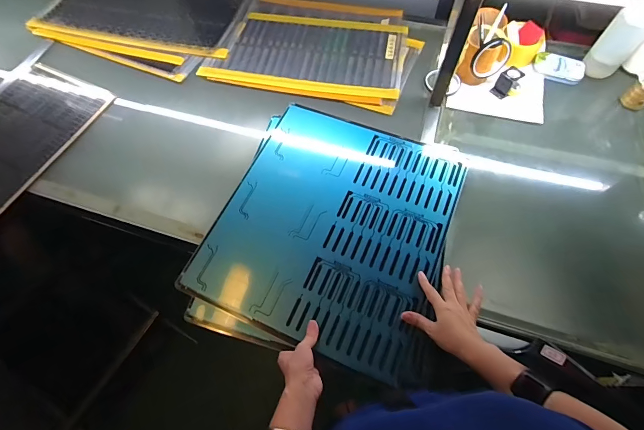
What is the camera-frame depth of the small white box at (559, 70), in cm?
83.6
